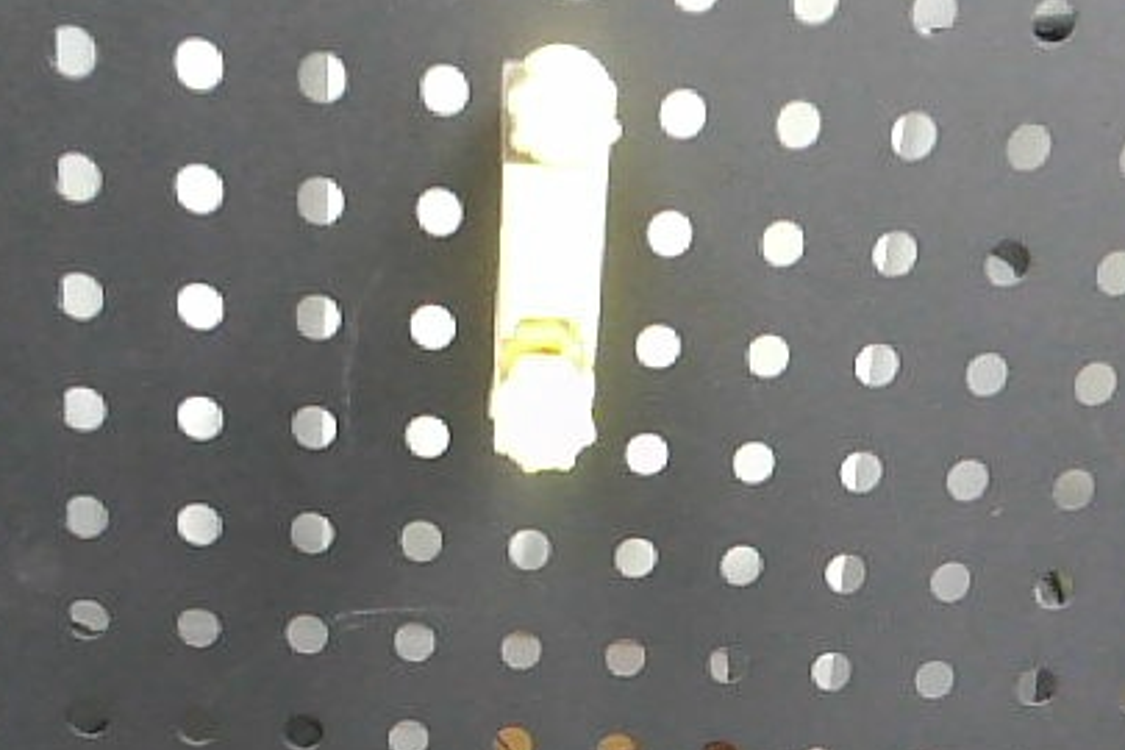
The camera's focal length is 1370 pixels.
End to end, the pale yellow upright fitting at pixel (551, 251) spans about 55 mm.
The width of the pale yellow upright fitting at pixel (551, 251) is 14 mm.
